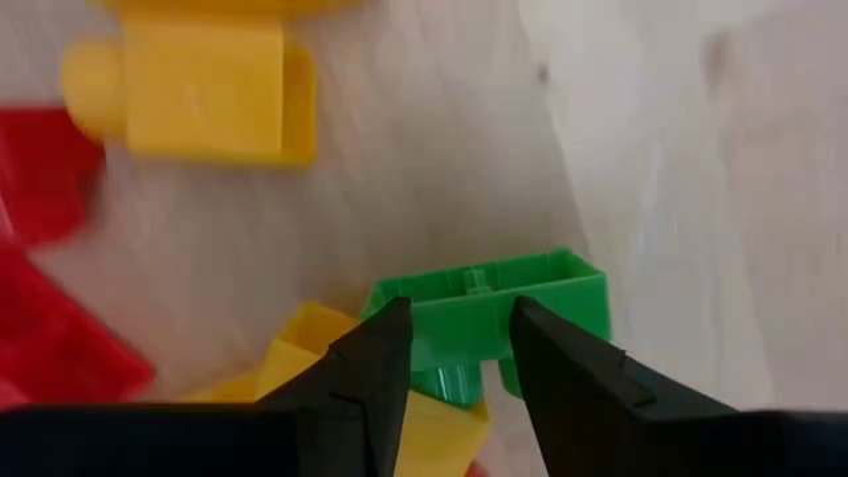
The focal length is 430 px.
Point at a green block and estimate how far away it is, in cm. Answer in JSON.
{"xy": [464, 297], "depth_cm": 10.6}
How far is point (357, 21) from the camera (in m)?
0.114
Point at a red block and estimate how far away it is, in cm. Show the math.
Pixel: (51, 159)
Endpoints: (52, 107), (52, 241)
Apparent size = 241 − 107 = 134 px
True size ≈ 3.8 cm
Distance from the camera = focal length × true size / apparent size = 430 × 3.8 / 134 = 12.2 cm
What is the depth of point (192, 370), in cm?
13.9
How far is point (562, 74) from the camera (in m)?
0.118
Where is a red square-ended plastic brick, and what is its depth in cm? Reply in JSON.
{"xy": [66, 363], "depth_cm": 12.6}
